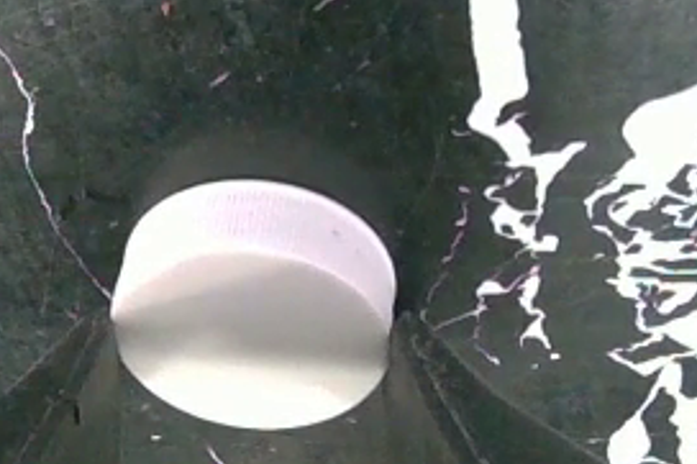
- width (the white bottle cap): 37 millimetres
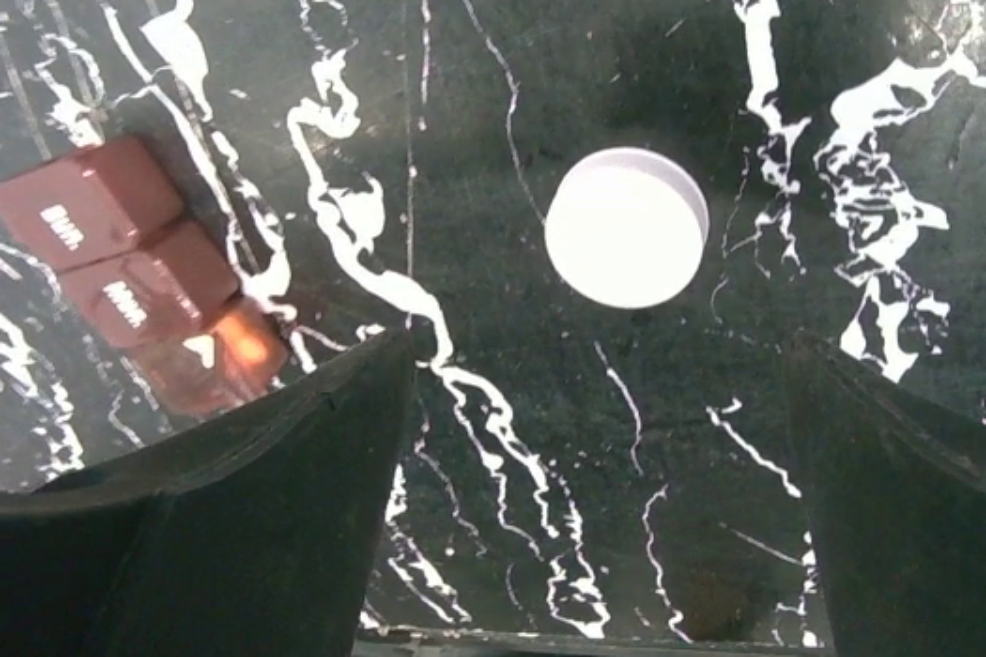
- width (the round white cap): 38 millimetres
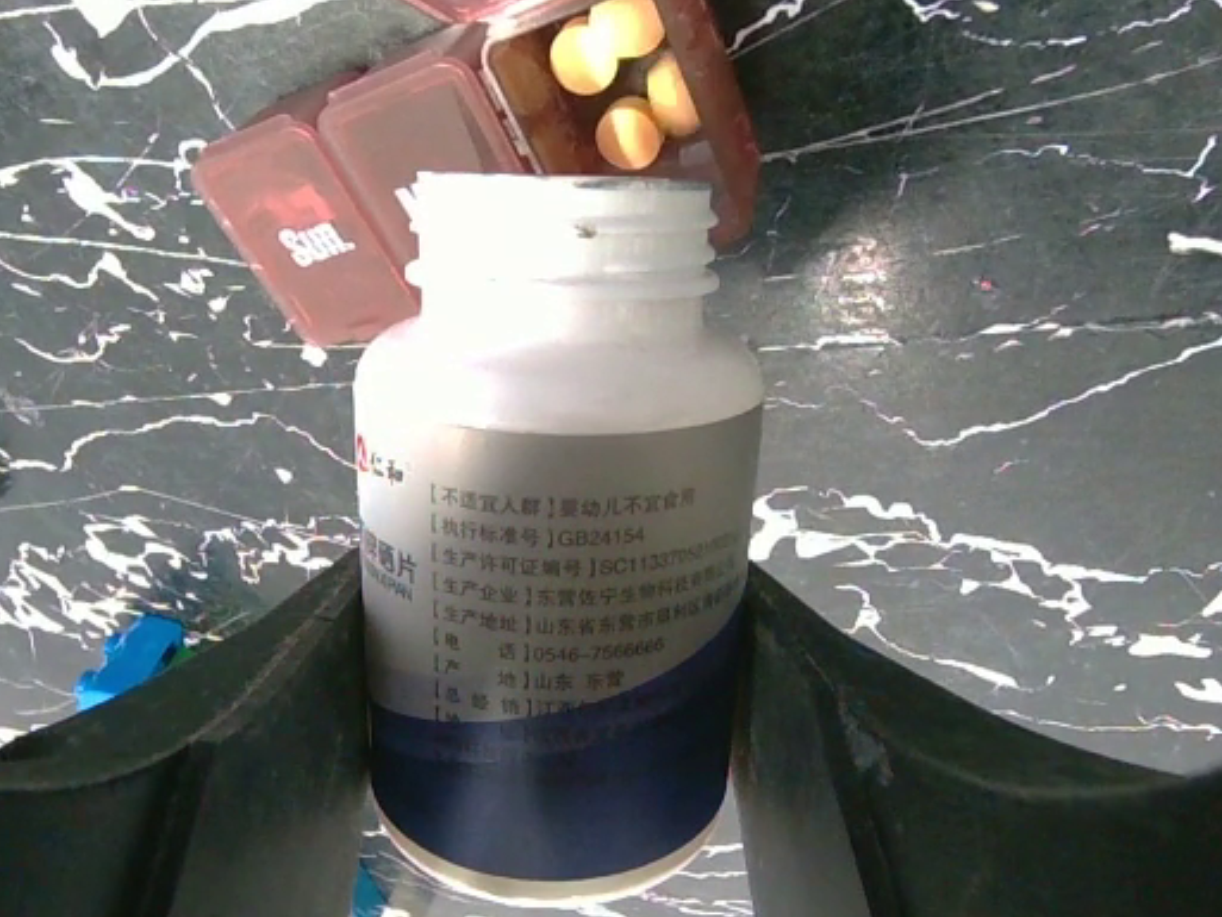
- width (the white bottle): 46 millimetres
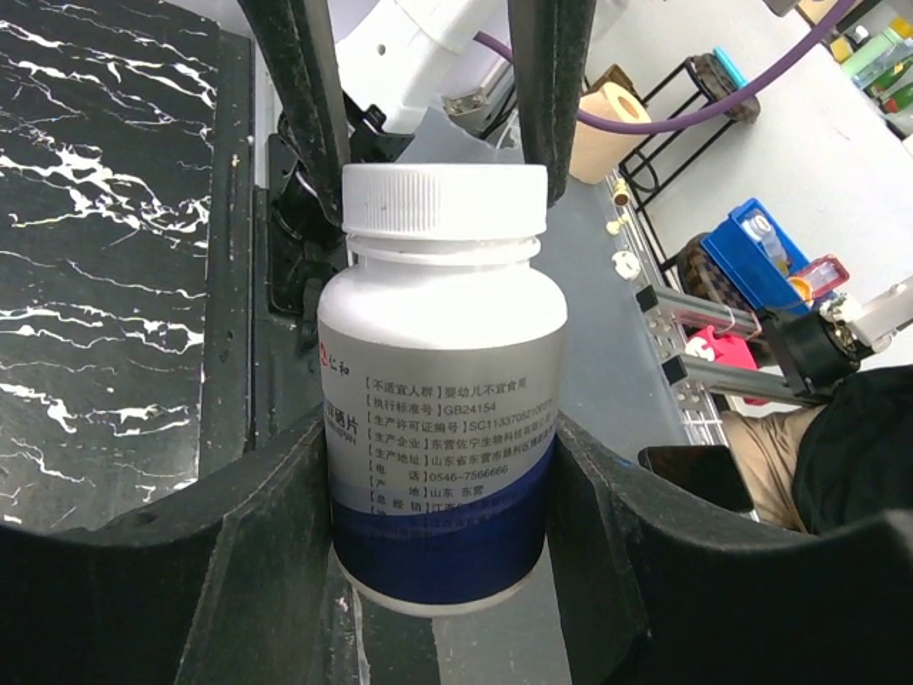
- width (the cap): 12 millimetres
